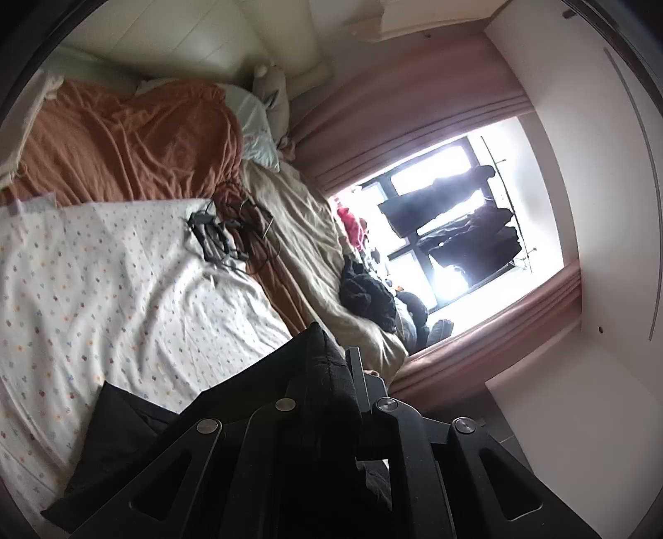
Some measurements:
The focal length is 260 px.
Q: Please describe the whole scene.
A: This is a tilted view of a bedroom, with a bed covered by a spotted white sheet and rust-coloured and beige fabric, and a tangle of dark cables lying on it. Dark clothes hang in front of a bright window framed by pinkish curtains. Part of a black gripper shows at the bottom, with black cloth around it.
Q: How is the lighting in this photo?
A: Strong daylight makes the window overly bright, while the rest of the room is dimmer.
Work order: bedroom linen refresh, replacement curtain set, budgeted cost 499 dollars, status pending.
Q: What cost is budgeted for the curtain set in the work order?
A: 499 dollars
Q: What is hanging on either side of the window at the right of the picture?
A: Pinkish curtains
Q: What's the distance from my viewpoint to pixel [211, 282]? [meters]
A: 0.533 m
